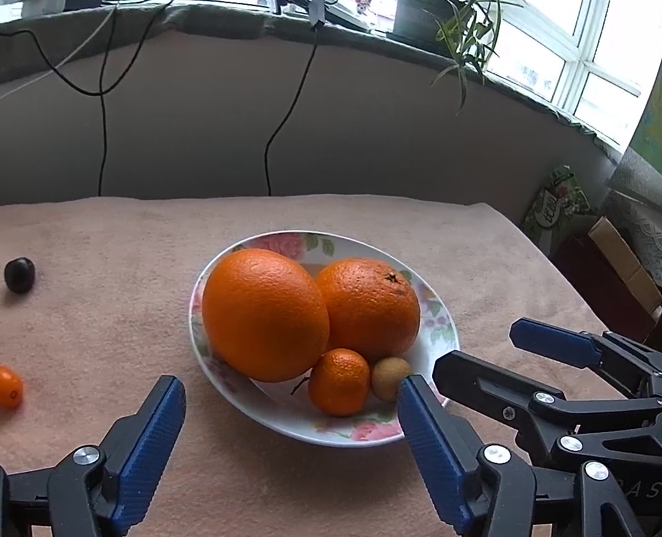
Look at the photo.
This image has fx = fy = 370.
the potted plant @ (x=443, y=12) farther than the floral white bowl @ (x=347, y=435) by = 0.271 meters
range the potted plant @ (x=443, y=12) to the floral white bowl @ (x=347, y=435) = 0.566 meters
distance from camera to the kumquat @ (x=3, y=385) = 0.139 meters
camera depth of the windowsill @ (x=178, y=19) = 0.339 meters
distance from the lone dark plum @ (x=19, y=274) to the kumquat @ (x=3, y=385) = 0.100 meters
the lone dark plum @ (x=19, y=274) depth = 0.202 meters
